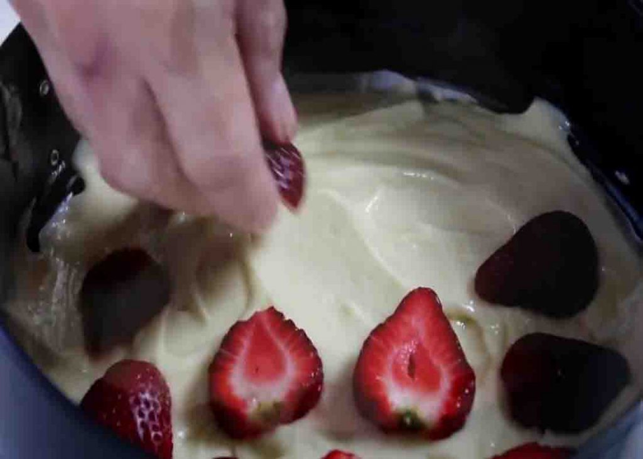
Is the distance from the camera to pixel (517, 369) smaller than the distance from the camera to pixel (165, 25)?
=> No
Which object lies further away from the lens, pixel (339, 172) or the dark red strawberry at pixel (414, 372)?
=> Pixel (339, 172)
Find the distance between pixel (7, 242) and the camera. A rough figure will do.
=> 419 mm
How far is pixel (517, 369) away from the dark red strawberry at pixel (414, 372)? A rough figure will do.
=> 34 mm
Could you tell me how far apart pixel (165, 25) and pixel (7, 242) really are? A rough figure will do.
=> 134 mm
